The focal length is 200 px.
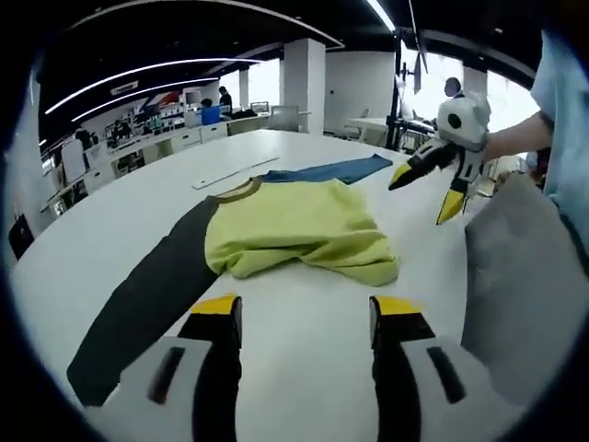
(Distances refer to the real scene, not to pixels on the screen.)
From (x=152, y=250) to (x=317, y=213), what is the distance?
29.3 centimetres

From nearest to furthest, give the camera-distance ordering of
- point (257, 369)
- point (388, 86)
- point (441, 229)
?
point (257, 369) → point (441, 229) → point (388, 86)

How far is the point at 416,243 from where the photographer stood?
26.8 centimetres

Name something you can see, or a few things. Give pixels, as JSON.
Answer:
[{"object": "shirt", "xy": [294, 231]}]

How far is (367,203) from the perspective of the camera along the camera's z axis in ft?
1.218

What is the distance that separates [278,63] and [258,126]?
10.805 feet

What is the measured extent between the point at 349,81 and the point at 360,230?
206.31 inches

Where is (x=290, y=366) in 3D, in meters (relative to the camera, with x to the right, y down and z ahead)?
(-0.012, 0.133, 0.134)

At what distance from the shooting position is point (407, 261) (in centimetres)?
23.7

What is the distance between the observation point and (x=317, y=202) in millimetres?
362

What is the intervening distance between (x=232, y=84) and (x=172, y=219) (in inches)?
279.76

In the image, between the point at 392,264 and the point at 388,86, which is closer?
the point at 392,264

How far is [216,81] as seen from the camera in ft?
17.381

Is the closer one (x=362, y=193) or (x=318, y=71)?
(x=362, y=193)

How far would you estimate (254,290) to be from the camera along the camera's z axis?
206 millimetres

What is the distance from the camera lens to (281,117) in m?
2.736

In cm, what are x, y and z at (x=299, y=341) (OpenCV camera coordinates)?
(-0.4, 11.7, 15.6)

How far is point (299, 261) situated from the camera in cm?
24.6
